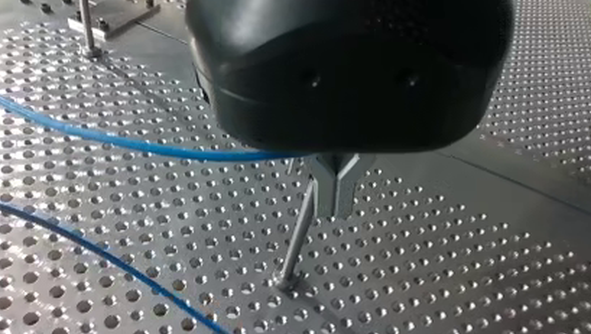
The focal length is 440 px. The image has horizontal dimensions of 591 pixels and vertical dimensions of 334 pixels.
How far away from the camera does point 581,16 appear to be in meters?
0.829

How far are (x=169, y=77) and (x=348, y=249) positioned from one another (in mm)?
255

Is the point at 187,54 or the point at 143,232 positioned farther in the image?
the point at 187,54

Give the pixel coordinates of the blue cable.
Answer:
[133, 145]

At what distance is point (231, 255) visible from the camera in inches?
12.45

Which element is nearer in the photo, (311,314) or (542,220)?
(311,314)

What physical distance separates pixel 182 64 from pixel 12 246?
10.03 inches

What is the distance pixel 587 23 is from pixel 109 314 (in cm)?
91.5

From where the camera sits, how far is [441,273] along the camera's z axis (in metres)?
0.336

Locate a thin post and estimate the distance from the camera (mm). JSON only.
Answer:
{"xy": [295, 240], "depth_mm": 272}

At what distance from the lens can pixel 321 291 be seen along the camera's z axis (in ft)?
1.001

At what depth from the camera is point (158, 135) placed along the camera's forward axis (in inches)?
15.15

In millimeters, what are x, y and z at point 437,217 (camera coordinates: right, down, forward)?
(124, 44, 381)

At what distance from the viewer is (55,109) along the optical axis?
0.384 m

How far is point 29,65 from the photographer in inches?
16.52

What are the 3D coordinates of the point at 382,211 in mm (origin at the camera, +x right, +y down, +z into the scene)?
(74, 38, 374)

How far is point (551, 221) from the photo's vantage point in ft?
1.336

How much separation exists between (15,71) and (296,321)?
13.53 inches

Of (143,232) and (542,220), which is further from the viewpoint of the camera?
(542,220)
